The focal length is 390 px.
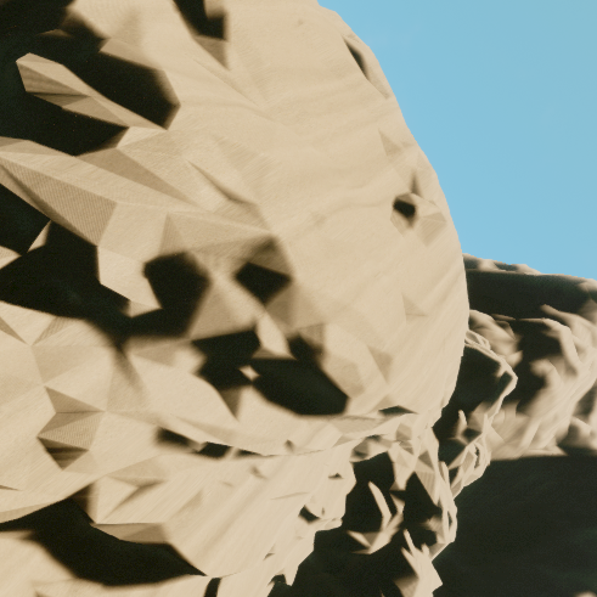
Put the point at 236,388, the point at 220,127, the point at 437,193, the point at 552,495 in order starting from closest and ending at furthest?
the point at 220,127
the point at 236,388
the point at 437,193
the point at 552,495

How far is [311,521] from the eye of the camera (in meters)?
11.5

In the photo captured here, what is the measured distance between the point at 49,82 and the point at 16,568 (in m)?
6.63

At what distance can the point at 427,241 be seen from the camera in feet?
31.3

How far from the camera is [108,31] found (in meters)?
6.07

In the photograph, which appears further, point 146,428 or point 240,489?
point 240,489

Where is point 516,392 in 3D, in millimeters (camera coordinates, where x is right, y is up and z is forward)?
(12178, -5231, 20634)

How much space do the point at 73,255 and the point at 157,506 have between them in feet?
12.6

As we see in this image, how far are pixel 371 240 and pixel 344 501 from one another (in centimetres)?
918

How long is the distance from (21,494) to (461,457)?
17.2 metres

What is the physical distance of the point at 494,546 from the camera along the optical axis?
24407 mm

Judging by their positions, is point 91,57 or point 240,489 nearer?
point 91,57

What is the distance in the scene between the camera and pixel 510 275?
25473 millimetres

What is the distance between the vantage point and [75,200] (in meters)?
5.02

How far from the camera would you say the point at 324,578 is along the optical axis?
14113mm

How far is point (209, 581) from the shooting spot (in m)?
8.42

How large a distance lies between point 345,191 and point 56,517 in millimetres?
7241

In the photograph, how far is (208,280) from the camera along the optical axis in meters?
5.66

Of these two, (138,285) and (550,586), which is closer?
(138,285)

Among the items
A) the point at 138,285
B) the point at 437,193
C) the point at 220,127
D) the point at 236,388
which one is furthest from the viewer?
the point at 437,193

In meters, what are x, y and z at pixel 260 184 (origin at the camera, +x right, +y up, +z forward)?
(-0.54, 1.72, 6.01)

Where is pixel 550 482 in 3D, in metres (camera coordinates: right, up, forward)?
(16.35, -11.91, 23.60)

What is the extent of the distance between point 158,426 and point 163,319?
1.59 meters
